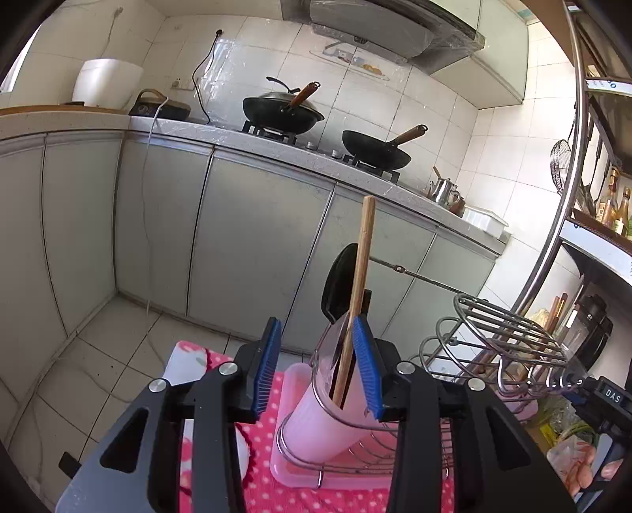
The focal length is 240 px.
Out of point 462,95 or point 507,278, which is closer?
point 507,278

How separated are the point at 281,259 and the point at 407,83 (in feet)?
3.862

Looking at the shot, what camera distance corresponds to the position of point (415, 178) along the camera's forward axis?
1239 millimetres

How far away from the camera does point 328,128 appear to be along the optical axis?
1.119 meters

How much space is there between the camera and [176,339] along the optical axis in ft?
2.649

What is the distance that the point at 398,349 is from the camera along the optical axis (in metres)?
1.005

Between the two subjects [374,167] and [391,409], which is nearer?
[391,409]

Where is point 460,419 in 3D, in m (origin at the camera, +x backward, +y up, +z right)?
(-0.057, -0.053, 0.048)

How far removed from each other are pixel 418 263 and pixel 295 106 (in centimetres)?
70.1

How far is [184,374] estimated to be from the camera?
0.253 meters

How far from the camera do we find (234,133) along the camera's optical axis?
2.007 feet

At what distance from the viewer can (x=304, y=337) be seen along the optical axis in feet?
3.084

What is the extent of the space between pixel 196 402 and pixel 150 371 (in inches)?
33.54

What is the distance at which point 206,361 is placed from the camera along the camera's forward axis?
28.4 centimetres

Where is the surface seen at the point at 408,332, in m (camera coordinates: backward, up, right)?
(-0.961, -0.312, 0.397)

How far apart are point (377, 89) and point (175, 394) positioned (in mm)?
1412

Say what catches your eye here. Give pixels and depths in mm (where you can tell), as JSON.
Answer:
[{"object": "pink tray", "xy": [286, 469]}, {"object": "wooden-handled utensil", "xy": [358, 292]}, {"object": "pink polka-dot cloth", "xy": [268, 489]}, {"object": "black spoon-shaped utensil", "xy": [339, 284], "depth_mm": 147}, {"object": "wire rack", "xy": [509, 335]}, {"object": "pink cup", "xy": [328, 424], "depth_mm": 126}]
